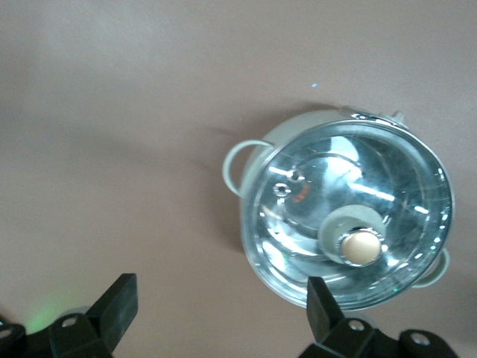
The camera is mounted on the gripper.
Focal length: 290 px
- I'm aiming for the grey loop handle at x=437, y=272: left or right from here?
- right
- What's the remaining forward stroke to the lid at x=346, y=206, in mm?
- roughly 137 millimetres
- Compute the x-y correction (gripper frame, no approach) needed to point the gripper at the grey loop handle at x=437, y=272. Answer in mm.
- right by 262 millimetres, down by 71 millimetres
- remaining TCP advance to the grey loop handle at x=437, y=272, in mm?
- roughly 198 millimetres
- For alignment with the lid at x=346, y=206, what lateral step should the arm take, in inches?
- right by 4.7 inches
